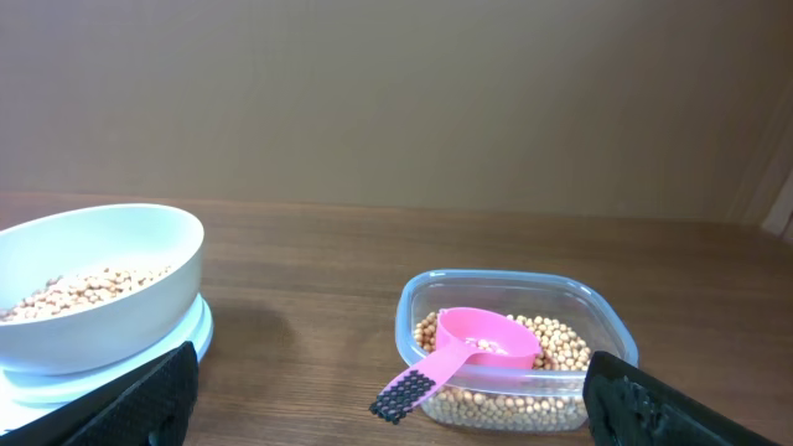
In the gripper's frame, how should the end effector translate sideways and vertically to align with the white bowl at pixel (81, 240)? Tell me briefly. Move the gripper 28.1 cm left and 9.2 cm down.
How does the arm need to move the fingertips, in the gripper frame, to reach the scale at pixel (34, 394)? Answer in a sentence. Getting the fingertips onto the scale at pixel (34, 394) requires moving 23.5 cm left, 13.9 cm down and 11.6 cm forward.
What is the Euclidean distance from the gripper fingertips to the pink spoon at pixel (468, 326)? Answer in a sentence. Distance from the claw tips to the pink spoon at pixel (468, 326) is estimated at 24.2 cm.
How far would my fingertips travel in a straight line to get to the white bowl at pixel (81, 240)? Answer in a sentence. Measured from the fingertips, the white bowl at pixel (81, 240) is 38.4 cm away.
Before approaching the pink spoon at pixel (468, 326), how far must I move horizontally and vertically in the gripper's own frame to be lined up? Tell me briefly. It's 6.0 cm right and 13.9 cm down.
